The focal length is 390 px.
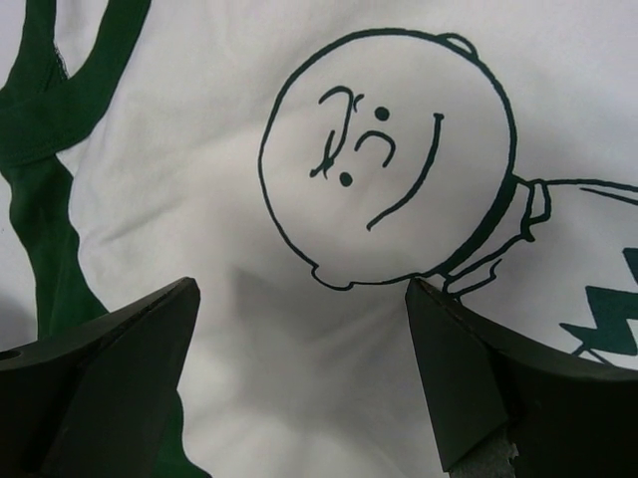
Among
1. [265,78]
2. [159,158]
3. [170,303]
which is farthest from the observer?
[159,158]

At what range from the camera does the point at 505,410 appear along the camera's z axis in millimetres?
72

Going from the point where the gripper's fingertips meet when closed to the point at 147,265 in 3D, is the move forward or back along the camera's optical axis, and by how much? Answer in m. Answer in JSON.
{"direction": "forward", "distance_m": 0.039}

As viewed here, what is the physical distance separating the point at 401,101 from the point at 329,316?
0.292ft

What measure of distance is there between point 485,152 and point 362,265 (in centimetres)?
6.0

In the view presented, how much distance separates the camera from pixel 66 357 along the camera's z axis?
0.236ft

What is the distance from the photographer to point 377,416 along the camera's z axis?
16.3cm

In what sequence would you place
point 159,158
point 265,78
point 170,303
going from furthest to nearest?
point 159,158, point 265,78, point 170,303

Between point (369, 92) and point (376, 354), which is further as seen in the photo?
point (376, 354)

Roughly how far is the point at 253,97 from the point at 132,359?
105mm

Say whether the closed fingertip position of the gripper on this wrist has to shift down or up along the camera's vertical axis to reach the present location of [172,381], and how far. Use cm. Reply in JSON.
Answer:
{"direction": "down", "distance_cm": 2.7}

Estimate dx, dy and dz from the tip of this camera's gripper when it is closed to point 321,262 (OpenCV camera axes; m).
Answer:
(0.009, -0.010, 0.008)

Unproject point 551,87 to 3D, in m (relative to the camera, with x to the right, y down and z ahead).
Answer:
(0.073, -0.049, 0.116)

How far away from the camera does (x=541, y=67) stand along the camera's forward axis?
0.116 metres

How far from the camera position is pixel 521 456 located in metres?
0.068

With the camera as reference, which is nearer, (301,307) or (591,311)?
(591,311)

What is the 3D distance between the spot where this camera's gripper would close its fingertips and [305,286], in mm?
13

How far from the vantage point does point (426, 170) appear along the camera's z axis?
13.6cm

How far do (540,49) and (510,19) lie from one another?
0.043 ft

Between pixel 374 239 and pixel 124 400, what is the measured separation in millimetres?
97

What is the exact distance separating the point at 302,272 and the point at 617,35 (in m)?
0.129

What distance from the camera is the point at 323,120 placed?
144 mm

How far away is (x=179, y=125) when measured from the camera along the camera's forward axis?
165 mm

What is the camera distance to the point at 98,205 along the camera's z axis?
0.191m

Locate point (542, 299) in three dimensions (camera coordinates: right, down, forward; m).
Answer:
(0.079, 0.019, 0.132)

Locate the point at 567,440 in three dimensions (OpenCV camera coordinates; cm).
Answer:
(3.8, 2.9, 5.6)
